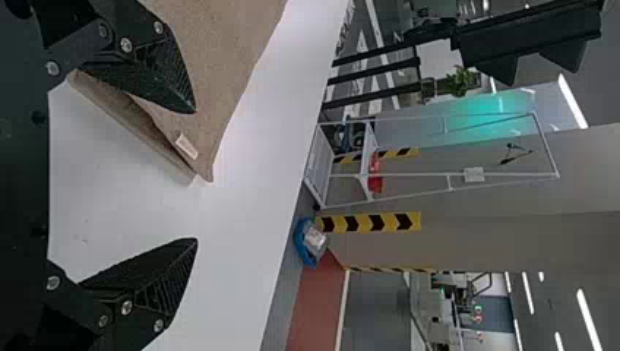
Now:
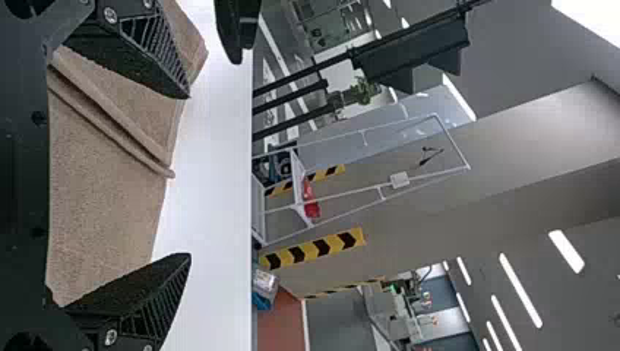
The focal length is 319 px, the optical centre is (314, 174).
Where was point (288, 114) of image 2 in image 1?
[374, 87]
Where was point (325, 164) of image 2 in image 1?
[399, 144]
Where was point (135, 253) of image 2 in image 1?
[213, 118]
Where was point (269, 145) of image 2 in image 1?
[348, 115]
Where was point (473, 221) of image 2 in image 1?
[548, 236]
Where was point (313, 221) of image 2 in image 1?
[374, 195]
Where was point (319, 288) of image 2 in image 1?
[366, 263]
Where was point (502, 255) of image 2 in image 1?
[580, 292]
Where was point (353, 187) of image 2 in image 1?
[422, 172]
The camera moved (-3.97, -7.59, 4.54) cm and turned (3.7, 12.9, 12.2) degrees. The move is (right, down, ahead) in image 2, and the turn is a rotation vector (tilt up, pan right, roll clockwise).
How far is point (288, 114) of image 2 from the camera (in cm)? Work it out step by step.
Match in image 1: (374, 87)
Lens distortion: small
With the camera's turn undone = (374, 87) rotated by (-3.7, -12.9, -12.2) degrees = (285, 107)
Parallax in y = 107 − 114 = -7 px, too small to triangulate
Depth by eye ≈ 505.6 cm
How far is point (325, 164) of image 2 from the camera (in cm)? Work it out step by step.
Match in image 1: (399, 144)
Lens distortion: small
With the camera's turn undone = (399, 144) rotated by (-3.7, -12.9, -12.2) degrees = (320, 156)
Parallax in y = 156 − 164 = -8 px, too small to triangulate
Depth by eye ≈ 268.4 cm
